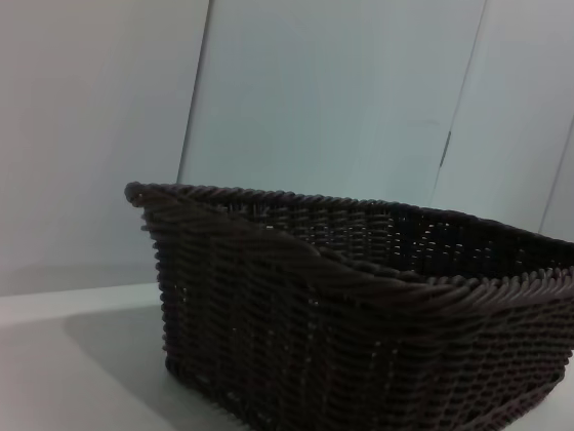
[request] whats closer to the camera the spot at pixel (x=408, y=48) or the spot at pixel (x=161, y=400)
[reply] spot at pixel (x=161, y=400)
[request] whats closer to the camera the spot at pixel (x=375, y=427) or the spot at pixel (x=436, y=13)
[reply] spot at pixel (x=375, y=427)
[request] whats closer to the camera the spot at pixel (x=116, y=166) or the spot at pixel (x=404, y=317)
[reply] spot at pixel (x=404, y=317)
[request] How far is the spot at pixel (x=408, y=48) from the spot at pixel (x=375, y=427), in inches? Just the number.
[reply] 17.0
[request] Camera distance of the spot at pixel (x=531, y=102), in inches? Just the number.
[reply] 31.2
